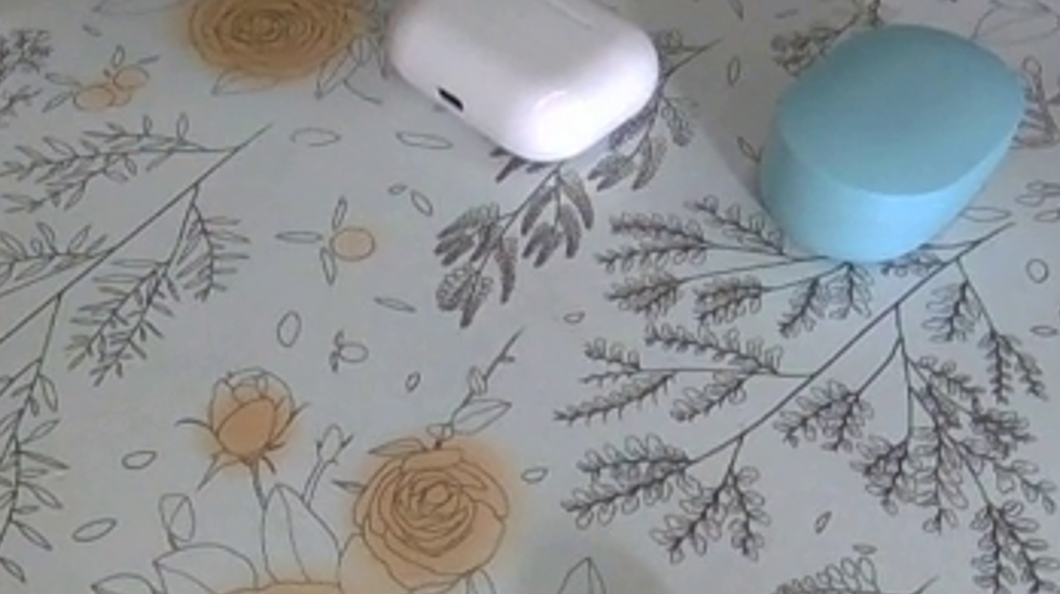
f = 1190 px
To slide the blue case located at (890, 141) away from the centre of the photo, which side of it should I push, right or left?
Left
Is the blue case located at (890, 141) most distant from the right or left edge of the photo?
Left
